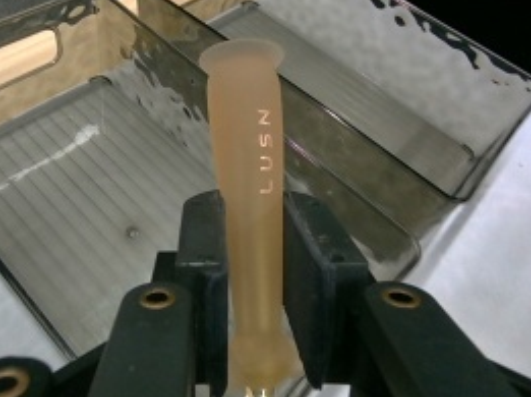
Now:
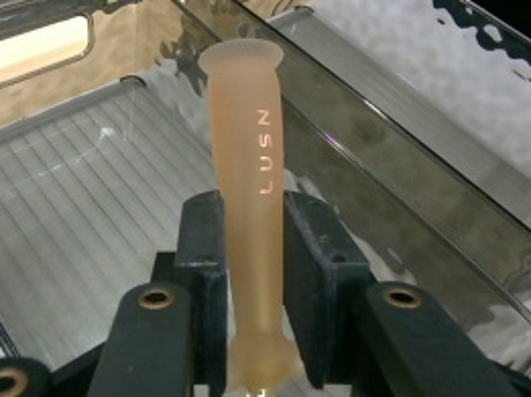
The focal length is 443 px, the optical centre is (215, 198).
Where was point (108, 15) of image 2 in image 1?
[72, 26]
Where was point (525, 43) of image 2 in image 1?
[430, 21]
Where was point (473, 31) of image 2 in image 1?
[389, 12]
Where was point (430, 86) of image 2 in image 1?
[362, 63]
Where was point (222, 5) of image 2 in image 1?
[168, 10]
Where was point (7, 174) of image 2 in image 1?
[1, 169]
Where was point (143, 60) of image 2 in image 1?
[107, 61]
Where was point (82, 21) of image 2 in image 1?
[50, 33]
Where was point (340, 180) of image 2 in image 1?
hidden
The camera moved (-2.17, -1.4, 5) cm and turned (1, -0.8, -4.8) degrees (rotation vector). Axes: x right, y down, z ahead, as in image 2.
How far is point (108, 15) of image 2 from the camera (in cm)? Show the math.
Same point in image 1: (72, 26)
Lens distortion: small
With the camera's turn undone = (72, 26) rotated by (-1, 0.8, 4.8) degrees = (94, 25)
Shift in x = 94 - 108 = -14 px
Pixels from centre = 94 - 215 = -121 px
Depth = (focal length * move right - pixels from centre * move ahead) / shift = (443 * (-2.17) - (-121) * 5) / (-14) = (-961.31 - (-605)) / (-14) = -356.31 / (-14) = 25.5 cm
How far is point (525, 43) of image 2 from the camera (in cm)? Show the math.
Same point in image 1: (430, 21)
Lens distortion: small
With the camera's turn undone = (430, 21) rotated by (-1, 0.8, 4.8) degrees = (450, 47)
Shift in x = 450 - 525 = -75 px
Pixels from centre = 450 - 215 = 235 px
Depth = (focal length * move right - pixels from centre * move ahead) / shift = (443 * (-2.17) - 235 * 5) / (-75) = (-961.31 - 1175) / (-75) = -2136.31 / (-75) = 28.5 cm
